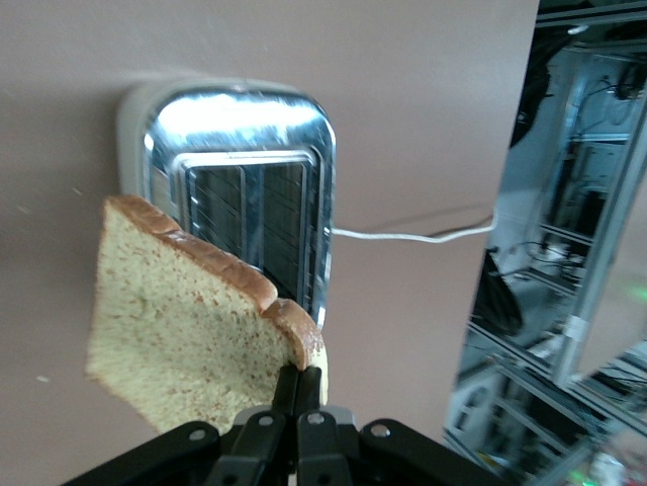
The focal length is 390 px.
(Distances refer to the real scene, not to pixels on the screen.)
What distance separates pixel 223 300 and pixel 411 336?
0.649 metres

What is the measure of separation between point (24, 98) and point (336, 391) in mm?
602

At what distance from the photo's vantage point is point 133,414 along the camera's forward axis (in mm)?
506

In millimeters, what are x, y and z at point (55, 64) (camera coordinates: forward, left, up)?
(348, 243, 162)

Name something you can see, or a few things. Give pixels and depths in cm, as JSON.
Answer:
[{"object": "bread", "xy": [182, 330], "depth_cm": 18.4}]

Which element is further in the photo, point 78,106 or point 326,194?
point 78,106

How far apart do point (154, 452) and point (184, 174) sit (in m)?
0.198

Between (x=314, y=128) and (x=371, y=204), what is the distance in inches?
12.03

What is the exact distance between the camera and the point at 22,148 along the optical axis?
356 mm

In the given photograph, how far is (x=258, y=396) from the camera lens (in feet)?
0.550

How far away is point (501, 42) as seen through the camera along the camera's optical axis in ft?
2.031

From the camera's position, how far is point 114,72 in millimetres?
373

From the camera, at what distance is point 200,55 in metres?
0.406

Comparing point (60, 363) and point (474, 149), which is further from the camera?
point (474, 149)

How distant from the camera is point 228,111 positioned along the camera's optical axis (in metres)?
0.263

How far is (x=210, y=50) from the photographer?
40.9 centimetres

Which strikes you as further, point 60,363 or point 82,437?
point 82,437

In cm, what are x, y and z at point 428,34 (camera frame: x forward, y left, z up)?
(54.4, -14.3, 29.3)
